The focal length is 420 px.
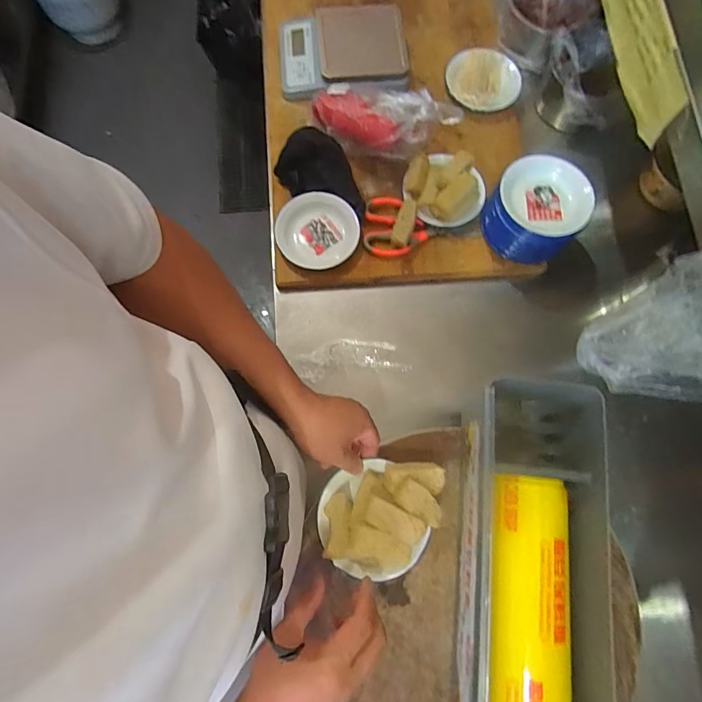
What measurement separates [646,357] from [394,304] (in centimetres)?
38.5

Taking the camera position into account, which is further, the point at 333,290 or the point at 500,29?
the point at 500,29

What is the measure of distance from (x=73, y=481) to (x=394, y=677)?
47.6cm

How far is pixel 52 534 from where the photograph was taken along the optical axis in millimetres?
171

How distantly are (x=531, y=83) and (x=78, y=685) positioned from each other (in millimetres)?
1057

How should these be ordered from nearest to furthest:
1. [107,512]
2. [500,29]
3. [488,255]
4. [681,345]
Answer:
[107,512] < [681,345] < [488,255] < [500,29]

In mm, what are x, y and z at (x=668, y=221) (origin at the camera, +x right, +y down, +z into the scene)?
(556, -228, 743)

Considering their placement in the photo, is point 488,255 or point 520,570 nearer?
point 520,570

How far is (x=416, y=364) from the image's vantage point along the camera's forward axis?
27.05 inches

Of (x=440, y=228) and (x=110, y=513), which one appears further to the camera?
(x=440, y=228)

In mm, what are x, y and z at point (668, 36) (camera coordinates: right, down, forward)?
(358, -355, 478)

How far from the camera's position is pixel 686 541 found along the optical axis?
726mm

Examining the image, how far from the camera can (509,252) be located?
0.68m

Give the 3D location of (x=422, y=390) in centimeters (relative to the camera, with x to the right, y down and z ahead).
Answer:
(11.5, 6.3, 68.0)

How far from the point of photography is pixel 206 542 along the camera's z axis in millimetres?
253

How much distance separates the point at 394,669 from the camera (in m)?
0.49

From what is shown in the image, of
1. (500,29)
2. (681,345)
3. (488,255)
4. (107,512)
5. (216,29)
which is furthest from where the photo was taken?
(216,29)

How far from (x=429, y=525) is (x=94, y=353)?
39.9cm

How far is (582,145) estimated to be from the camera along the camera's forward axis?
2.665 feet

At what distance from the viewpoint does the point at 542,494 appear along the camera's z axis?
441mm

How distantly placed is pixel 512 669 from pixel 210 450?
0.37 m

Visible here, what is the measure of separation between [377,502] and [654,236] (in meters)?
0.71

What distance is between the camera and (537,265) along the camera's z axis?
697 mm
